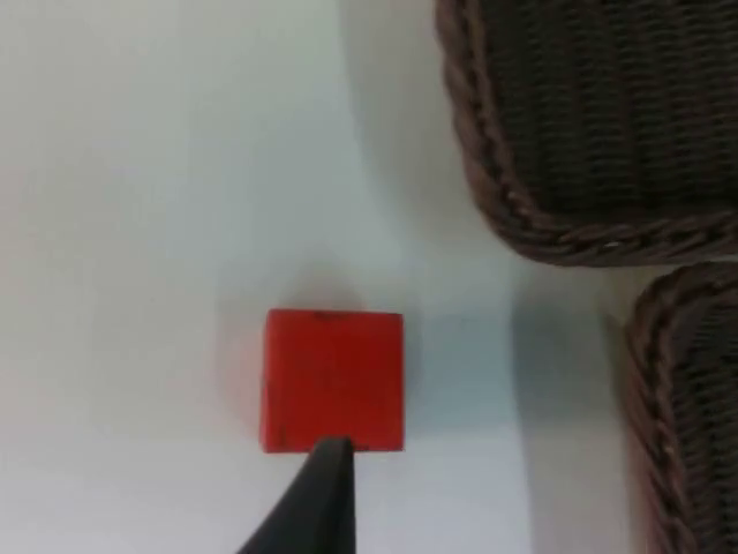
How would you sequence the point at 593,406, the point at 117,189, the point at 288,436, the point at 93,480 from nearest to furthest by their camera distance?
the point at 288,436
the point at 93,480
the point at 117,189
the point at 593,406

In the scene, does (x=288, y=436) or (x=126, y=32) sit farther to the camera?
(x=126, y=32)

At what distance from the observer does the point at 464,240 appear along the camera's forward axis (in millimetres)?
316

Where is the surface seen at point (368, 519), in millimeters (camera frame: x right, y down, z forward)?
(-2, 93, 286)

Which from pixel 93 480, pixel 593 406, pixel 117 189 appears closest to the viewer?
pixel 93 480

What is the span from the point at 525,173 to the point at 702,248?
0.082 meters

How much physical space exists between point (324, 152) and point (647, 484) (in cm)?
18.4

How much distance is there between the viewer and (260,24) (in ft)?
1.034

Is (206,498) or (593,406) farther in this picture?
(593,406)

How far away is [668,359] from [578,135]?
0.377 ft

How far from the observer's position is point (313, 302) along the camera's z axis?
297mm

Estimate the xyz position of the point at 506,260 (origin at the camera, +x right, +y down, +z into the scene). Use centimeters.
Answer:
(6.0, -1.3, 31.8)

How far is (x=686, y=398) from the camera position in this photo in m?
0.309

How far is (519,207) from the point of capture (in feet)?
0.802

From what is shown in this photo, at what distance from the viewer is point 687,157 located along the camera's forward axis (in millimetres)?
328

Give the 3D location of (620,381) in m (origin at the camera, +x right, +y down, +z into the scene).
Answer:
(0.111, 0.041, 0.319)

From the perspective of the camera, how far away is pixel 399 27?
32.9cm

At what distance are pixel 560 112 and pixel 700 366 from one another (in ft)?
0.419

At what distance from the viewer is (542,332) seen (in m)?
0.315

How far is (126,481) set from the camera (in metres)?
0.271

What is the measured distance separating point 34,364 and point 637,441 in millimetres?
224

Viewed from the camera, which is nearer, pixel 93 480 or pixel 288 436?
pixel 288 436

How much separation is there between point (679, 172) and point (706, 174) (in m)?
0.014
